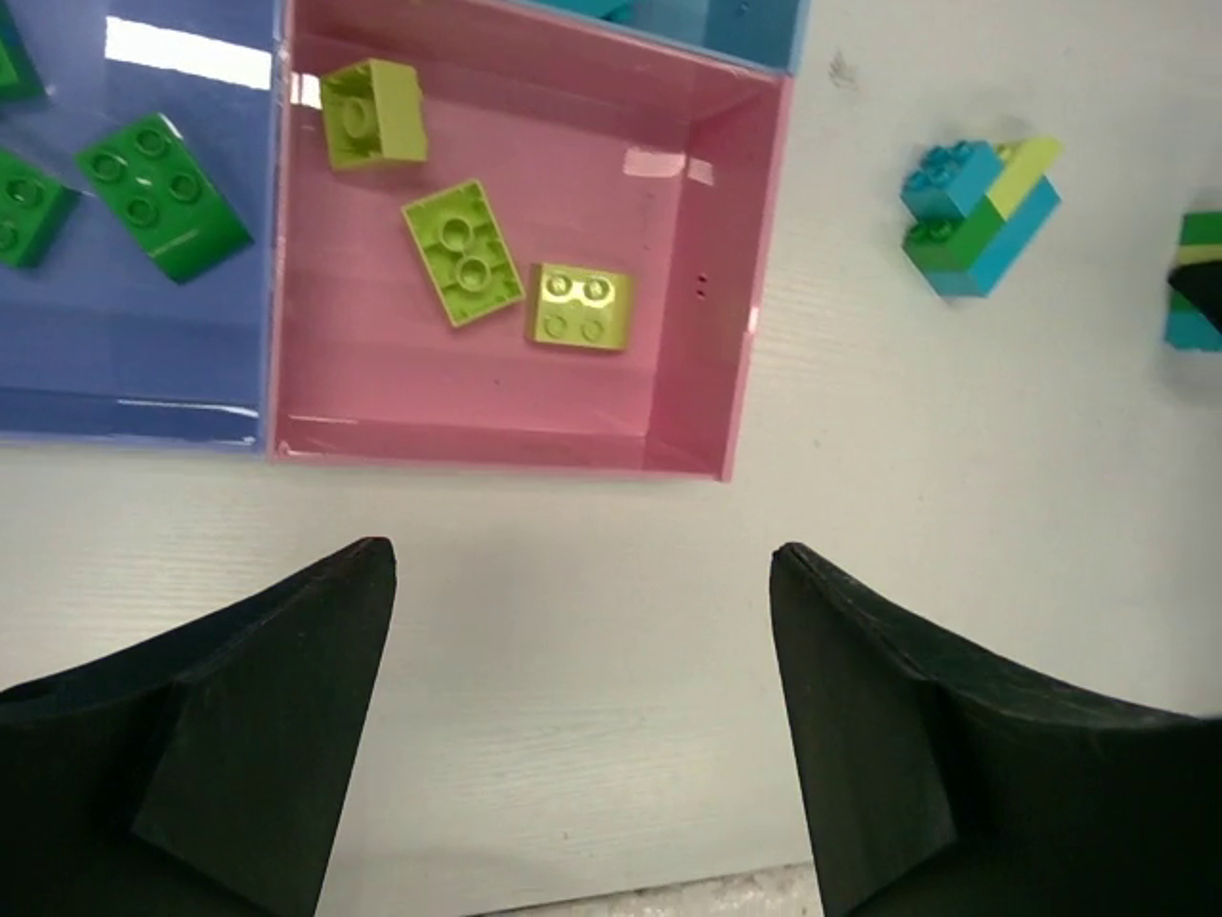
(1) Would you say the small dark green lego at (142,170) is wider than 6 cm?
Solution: nope
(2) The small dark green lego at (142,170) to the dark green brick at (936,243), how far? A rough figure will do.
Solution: 33 cm
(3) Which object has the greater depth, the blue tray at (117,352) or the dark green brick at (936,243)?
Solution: the dark green brick
